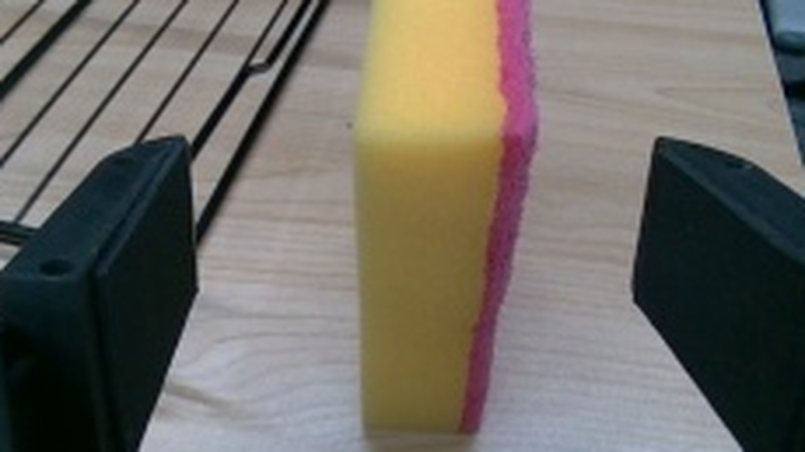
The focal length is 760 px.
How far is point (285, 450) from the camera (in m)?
0.20
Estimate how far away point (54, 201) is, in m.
0.26
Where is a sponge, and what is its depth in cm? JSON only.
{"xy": [446, 103], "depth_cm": 12.3}
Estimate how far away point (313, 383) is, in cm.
20.8
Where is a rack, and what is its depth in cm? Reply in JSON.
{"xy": [106, 22], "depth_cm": 33.0}
